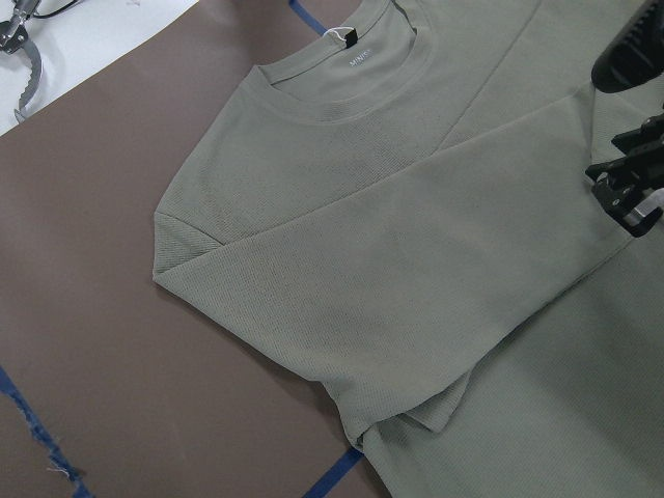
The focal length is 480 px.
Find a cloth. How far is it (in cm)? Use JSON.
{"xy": [381, 206], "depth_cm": 40.5}
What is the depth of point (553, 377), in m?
0.35
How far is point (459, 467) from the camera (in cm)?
33.3
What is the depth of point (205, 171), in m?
0.42
